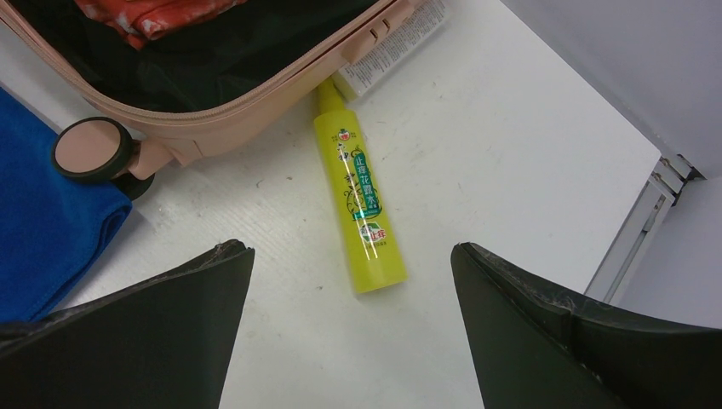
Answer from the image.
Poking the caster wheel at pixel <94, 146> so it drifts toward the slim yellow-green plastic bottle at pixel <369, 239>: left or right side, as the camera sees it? Left.
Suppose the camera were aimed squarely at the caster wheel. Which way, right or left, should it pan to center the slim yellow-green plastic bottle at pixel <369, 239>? Right.
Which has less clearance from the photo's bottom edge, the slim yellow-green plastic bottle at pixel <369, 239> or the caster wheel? The slim yellow-green plastic bottle.
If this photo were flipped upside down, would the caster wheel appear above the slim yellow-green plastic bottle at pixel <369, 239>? No.
